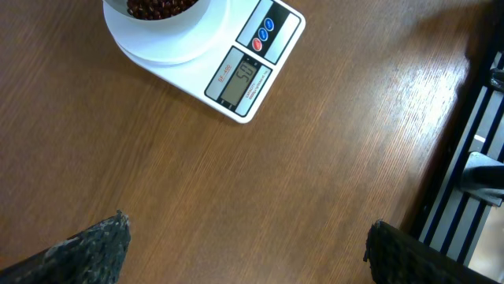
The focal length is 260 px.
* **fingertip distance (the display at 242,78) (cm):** 23.1
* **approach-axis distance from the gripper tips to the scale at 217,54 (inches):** 9.5
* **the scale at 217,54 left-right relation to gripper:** left
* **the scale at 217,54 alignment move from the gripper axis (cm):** 4.0 to the left; 3.3 up
